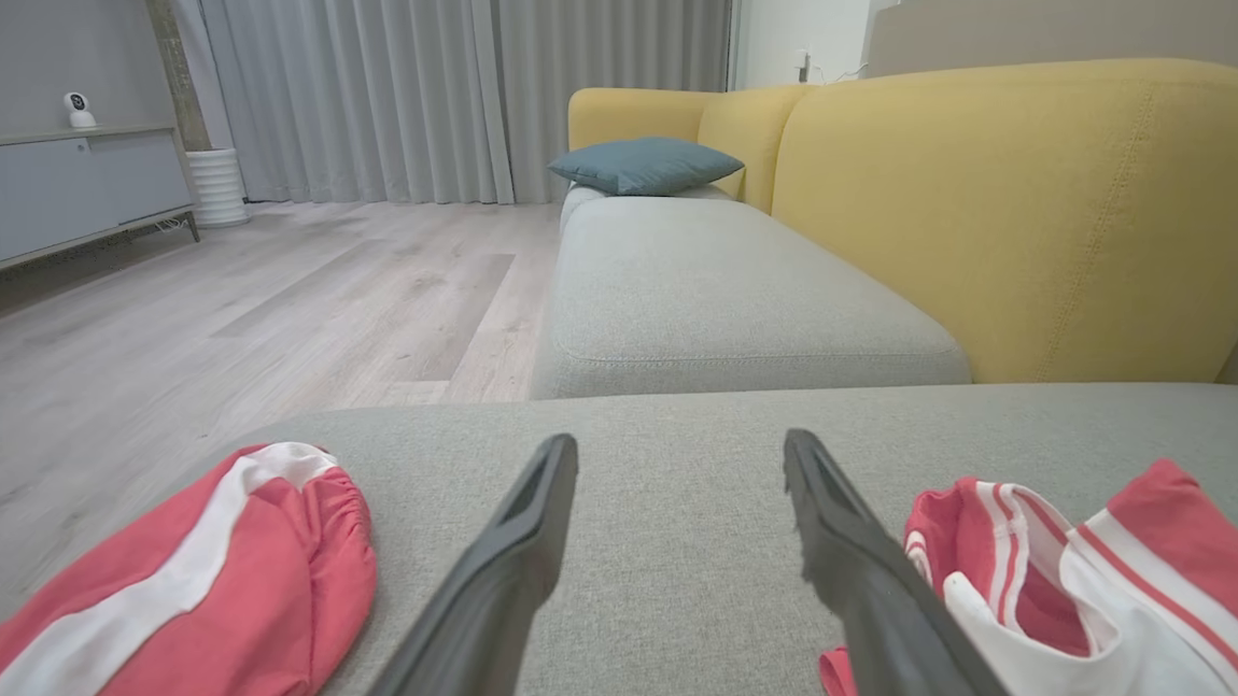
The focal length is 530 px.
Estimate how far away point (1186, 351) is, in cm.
63.0
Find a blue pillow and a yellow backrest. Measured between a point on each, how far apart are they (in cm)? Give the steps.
Blue pillow: at (645, 165), depth ≈ 159.5 cm
Yellow backrest: at (1043, 207), depth ≈ 61.1 cm
Gap in the image plane ≈ 72.6 cm
Depth gap = 159.5 - 61.1 = 98.4 cm
Straight-line distance = √(gap in the image plane² + depth gap²) = √(72.6² + 98.4²) = 122.3 cm
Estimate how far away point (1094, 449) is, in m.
0.377
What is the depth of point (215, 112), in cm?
288.3
